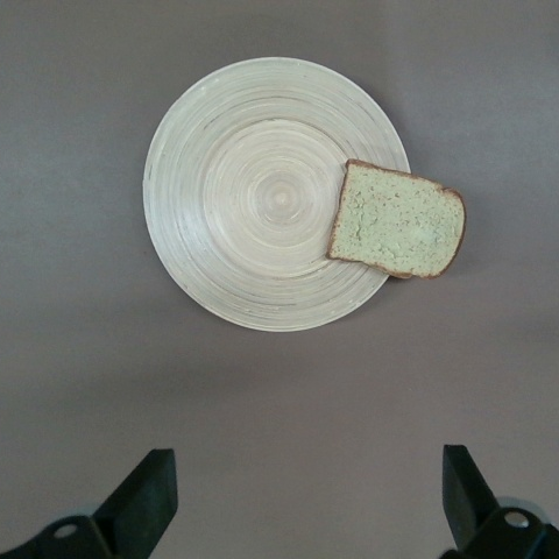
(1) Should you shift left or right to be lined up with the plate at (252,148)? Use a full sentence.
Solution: In this image, the plate sits on the gripper's left.
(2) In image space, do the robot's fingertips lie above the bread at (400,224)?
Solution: No.
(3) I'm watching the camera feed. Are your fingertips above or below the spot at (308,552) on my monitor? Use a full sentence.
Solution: The fingertips appear above the spot at (308,552) in the 2D image.
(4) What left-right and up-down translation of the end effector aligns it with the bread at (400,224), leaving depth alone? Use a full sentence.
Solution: The planar move that aligns the end effector with the bread at (400,224) is 75 mm right and 99 mm up.
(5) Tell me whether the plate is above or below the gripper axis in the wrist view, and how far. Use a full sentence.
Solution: From the hand camera's perspective, the plate is offset from the gripper centerline by 189 mm up.
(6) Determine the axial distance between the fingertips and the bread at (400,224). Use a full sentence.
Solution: Moving straight along its axis, the tool tip reaches the level of the bread at (400,224) after 341 mm.
